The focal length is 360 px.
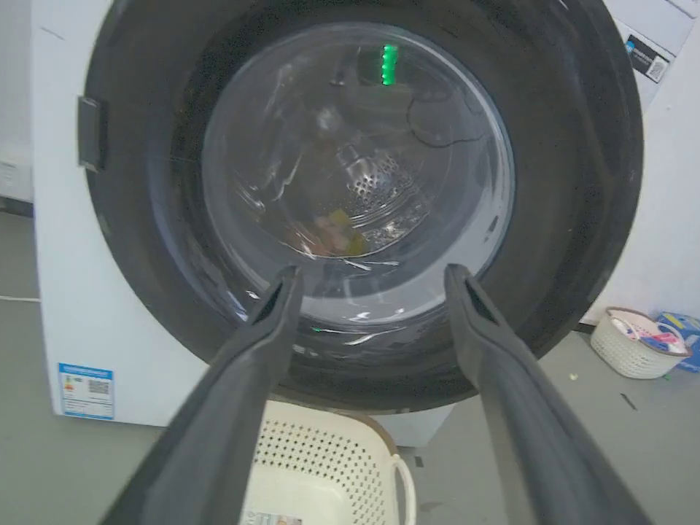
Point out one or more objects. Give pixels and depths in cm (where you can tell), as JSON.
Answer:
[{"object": "small white basket", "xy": [631, 343], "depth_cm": 113.9}, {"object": "washing machine door", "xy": [569, 183]}]

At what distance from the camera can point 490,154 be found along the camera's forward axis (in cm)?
38.0

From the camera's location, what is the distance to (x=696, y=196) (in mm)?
1037

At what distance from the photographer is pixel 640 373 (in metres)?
1.15

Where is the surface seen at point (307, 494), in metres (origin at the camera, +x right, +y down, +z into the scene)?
(-0.067, 0.367, 0.572)

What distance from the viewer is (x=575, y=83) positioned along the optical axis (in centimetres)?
28.7

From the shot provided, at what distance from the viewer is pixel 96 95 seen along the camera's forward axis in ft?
0.99

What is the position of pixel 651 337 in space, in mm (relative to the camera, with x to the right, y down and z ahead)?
(1076, 273, 1174)

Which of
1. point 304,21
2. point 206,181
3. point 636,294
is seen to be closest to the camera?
point 304,21

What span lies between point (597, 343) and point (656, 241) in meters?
0.41

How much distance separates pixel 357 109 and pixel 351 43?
2.56 inches

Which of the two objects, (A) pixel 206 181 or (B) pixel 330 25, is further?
(A) pixel 206 181

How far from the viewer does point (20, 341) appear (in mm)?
639

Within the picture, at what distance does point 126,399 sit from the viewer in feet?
1.73

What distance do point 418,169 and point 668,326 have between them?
1449mm

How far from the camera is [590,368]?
1161mm

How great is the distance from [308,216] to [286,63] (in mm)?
170

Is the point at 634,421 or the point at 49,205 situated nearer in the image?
the point at 49,205
